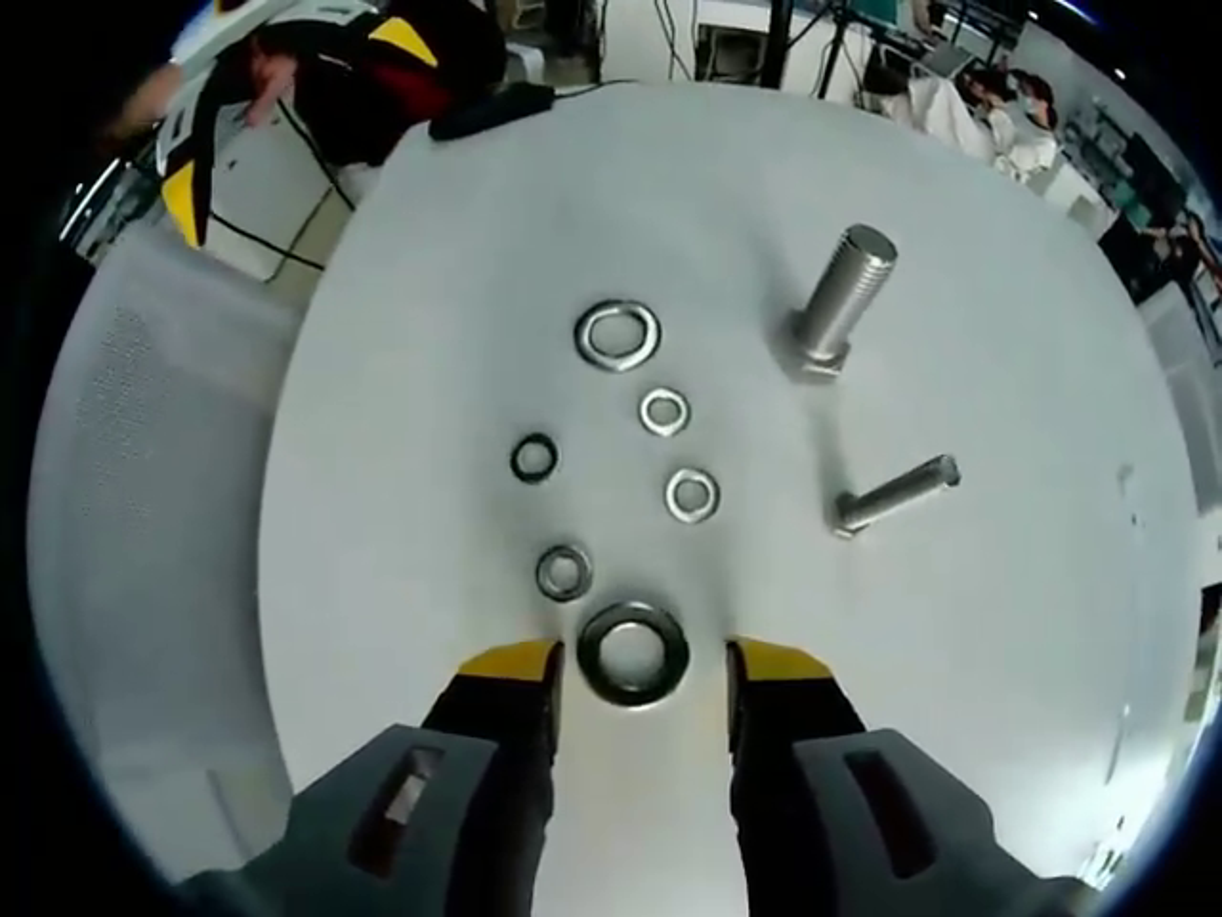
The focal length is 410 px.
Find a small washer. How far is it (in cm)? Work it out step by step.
Location: (560, 572)
Opposite edges: (563, 545), (563, 602)
Size in the image = 602 - 545 = 57 px
Physical size ≈ 2.0 cm
Distance = focal length · physical size / size in the image = 410 · 2.0 / 57 = 14.4 cm
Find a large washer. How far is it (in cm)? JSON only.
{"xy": [634, 652], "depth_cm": 12.6}
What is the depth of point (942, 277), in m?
0.178
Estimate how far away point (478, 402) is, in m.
0.155
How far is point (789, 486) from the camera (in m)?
0.142
